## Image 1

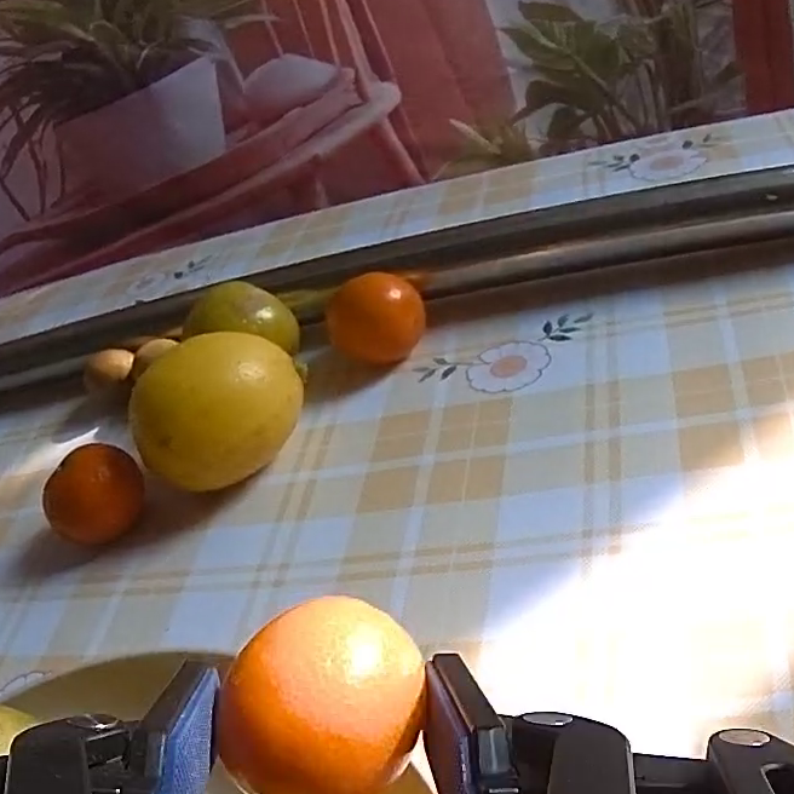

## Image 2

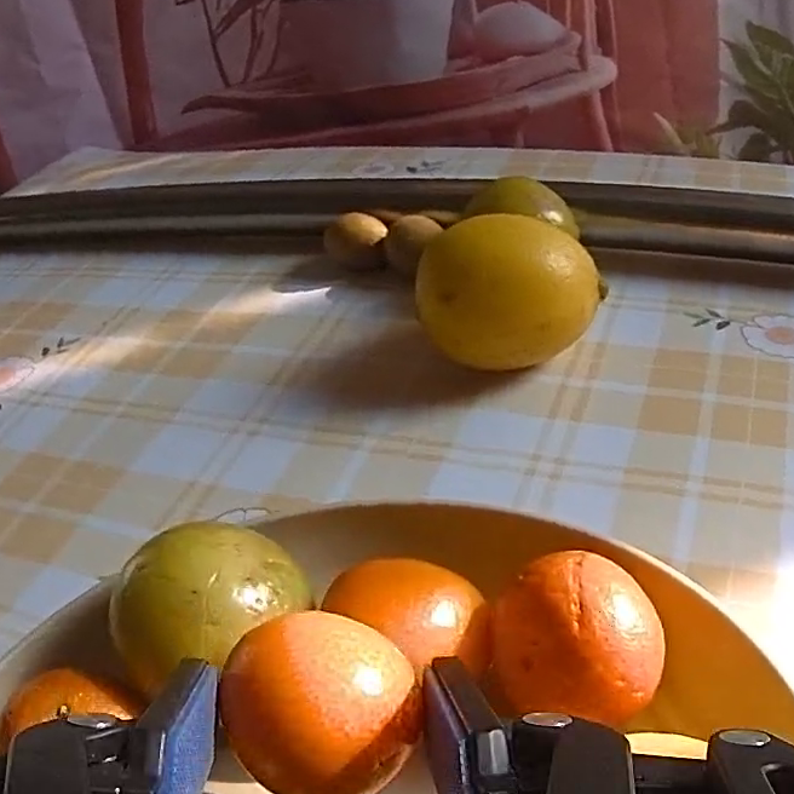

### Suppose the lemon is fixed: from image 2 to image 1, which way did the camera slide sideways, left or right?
Right.

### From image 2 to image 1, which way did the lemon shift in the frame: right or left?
Left.

